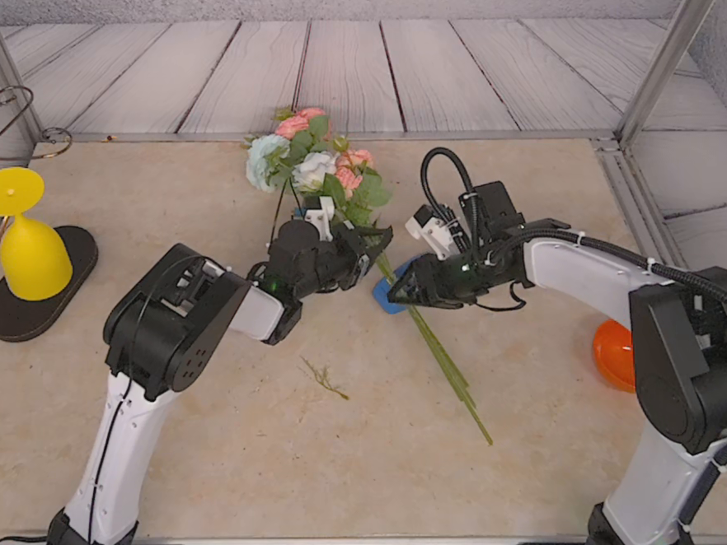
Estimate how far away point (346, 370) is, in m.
0.925
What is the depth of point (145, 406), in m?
0.590
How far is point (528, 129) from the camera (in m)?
1.280
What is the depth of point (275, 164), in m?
1.079
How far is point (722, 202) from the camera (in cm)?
100.6
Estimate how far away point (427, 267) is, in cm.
83.9
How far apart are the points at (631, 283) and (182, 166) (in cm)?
83.6
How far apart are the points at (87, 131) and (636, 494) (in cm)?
109.4
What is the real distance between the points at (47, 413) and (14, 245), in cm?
28.0
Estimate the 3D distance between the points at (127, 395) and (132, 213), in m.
0.566
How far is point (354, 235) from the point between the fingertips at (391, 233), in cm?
7.4
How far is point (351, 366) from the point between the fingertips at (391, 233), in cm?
21.1
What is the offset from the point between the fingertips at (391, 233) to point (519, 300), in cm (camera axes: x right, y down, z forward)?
13.6, 7.1, -17.8
